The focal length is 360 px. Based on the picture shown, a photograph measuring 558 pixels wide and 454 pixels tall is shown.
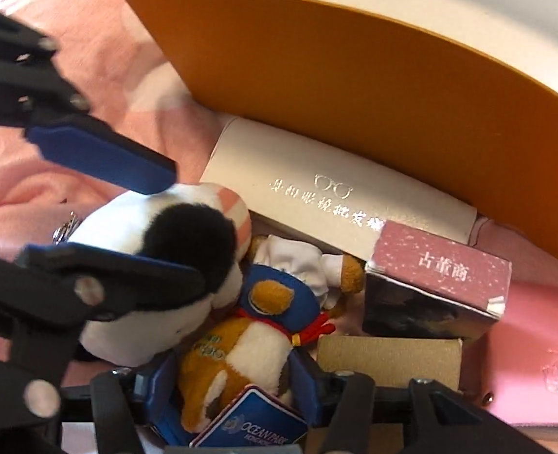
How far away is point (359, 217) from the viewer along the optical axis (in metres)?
0.176

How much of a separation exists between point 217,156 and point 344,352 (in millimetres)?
127

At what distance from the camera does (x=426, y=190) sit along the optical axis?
0.177 m

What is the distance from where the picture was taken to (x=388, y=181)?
0.179 m

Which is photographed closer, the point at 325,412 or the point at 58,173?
the point at 325,412

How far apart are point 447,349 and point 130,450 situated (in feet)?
0.361

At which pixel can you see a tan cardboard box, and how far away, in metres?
(386, 356), 0.123 metres

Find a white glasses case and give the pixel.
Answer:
[337, 195]

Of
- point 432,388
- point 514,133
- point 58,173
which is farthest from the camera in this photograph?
point 58,173

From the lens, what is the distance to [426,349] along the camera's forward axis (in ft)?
0.399

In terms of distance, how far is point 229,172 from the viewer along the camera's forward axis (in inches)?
7.76

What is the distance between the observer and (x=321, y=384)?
3.70 inches

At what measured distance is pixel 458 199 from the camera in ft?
0.578

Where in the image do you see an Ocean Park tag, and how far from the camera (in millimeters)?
(255, 422), 108 millimeters

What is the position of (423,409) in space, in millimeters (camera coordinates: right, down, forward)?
(35, 41, 75)

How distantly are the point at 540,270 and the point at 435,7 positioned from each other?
174 mm

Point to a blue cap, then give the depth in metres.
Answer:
[301,309], 0.154 metres

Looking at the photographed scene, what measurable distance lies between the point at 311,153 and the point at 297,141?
11mm

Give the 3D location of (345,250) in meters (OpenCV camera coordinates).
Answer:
(0.031, 0.010, 0.170)

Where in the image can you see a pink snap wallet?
(556, 370)

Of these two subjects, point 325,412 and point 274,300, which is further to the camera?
point 274,300

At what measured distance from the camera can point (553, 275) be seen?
0.517ft

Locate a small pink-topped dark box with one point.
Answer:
(435, 293)
